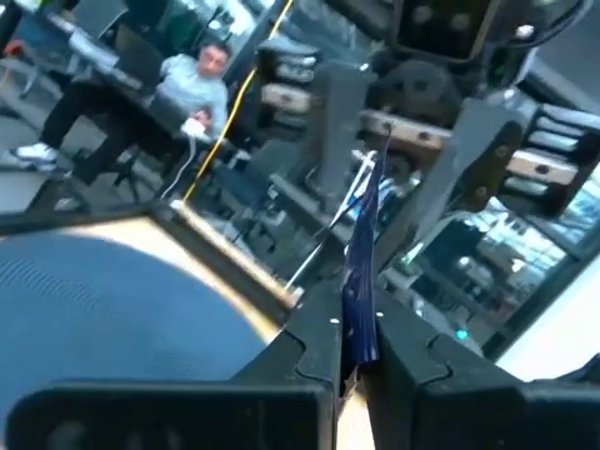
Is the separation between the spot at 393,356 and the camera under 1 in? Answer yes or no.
No.
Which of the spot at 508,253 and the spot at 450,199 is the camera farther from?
The spot at 508,253.
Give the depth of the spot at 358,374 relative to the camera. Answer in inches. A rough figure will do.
3 in.
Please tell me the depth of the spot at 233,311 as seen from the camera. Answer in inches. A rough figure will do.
24 in.
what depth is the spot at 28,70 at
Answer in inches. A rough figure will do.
108 in.
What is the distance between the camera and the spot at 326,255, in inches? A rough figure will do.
39 in.
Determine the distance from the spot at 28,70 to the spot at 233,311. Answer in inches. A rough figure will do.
118 in.
